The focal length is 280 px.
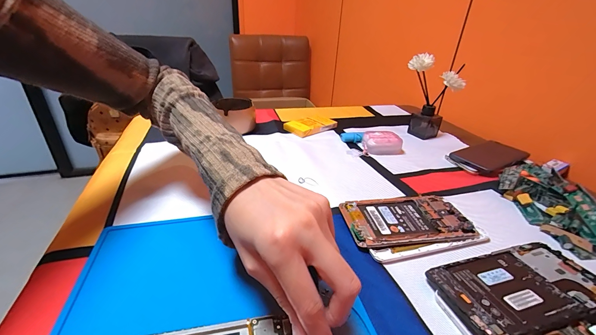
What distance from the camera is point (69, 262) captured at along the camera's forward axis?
0.257 metres

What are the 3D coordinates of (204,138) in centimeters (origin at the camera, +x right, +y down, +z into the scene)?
(-8.3, -2.6, 24.6)

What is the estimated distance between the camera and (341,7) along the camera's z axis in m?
1.222

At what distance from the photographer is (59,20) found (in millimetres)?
234

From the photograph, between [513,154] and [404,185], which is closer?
[404,185]

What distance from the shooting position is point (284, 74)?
146.3cm

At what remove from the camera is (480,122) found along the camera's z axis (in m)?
0.788

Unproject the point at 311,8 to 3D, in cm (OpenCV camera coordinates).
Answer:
(7.2, -81.7, 143.4)

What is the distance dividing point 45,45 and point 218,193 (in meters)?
0.190

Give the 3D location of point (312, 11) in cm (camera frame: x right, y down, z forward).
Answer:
(7.4, -80.0, 143.2)

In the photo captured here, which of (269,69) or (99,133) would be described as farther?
(269,69)

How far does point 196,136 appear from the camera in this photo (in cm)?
25.2

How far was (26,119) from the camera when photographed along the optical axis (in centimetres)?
150.5

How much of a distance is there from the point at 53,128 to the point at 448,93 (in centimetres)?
198.4

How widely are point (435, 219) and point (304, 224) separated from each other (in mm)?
215

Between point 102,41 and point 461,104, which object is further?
point 461,104

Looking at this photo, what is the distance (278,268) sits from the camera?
15.7cm

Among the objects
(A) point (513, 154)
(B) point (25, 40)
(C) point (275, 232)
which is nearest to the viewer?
(C) point (275, 232)

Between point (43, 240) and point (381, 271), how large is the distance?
6.266 feet

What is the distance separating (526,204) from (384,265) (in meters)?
0.238

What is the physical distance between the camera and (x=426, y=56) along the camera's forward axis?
20.18 inches

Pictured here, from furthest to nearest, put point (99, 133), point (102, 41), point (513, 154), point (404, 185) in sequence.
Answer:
point (99, 133) > point (513, 154) > point (404, 185) > point (102, 41)

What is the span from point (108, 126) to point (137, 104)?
692mm
